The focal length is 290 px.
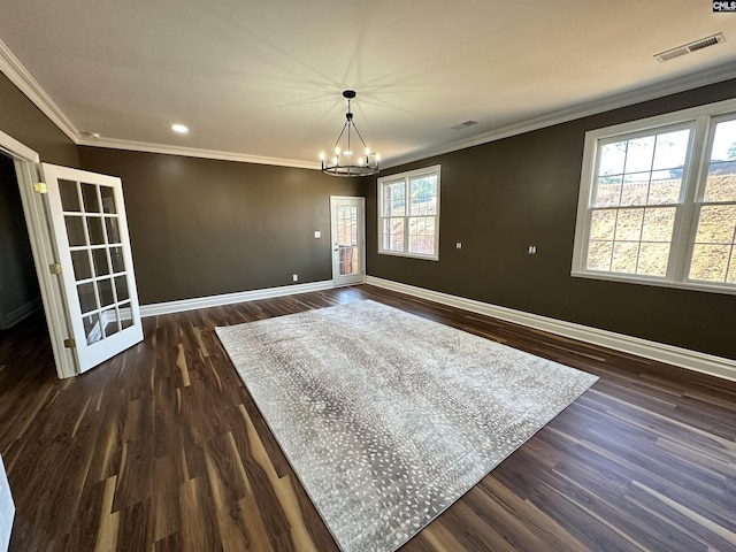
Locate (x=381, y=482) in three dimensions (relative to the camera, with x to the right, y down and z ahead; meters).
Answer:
(0.08, 1.19, 1.69)

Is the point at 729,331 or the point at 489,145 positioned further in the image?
the point at 489,145

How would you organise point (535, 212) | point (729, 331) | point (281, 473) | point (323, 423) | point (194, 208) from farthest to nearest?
point (194, 208), point (535, 212), point (729, 331), point (323, 423), point (281, 473)

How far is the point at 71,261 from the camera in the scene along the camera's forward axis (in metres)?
2.96

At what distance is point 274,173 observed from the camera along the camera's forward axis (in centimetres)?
583

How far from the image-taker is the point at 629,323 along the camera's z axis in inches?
131

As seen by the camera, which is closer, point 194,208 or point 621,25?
point 621,25

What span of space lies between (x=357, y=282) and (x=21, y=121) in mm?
5679

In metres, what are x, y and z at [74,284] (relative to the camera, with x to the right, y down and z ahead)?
(-2.97, 0.09, 2.96)

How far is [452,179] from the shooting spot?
5.09m

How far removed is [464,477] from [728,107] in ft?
12.6

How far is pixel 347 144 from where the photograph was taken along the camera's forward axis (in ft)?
15.6

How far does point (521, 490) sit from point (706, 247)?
121 inches

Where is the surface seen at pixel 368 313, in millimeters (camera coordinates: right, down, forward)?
(10, 619, 4855)

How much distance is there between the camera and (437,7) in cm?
180

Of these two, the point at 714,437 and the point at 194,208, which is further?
the point at 194,208

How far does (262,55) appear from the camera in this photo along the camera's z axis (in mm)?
2283

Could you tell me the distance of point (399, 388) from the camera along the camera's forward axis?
266 cm

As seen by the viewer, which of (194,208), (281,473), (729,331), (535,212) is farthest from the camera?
(194,208)

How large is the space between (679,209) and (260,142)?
5.28 metres

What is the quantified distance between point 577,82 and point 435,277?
3452 mm

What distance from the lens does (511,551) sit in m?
1.34

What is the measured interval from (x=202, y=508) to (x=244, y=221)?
4896 millimetres
